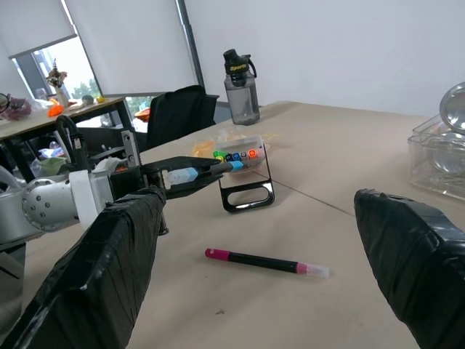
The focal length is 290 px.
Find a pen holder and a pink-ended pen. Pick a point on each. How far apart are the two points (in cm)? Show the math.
Pen holder: at (246, 178), depth ~ 45.7 cm
Pink-ended pen: at (266, 262), depth ~ 30.5 cm
Gap in the image plane ~ 8.8 cm
Depth gap = 45.7 - 30.5 = 15.2 cm
Straight-line distance = sqrt(gap in the image plane**2 + depth gap**2) = sqrt(8.8**2 + 15.2**2) = 17.6 cm
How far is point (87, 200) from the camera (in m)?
0.250
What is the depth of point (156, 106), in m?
1.201
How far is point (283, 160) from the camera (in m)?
0.527
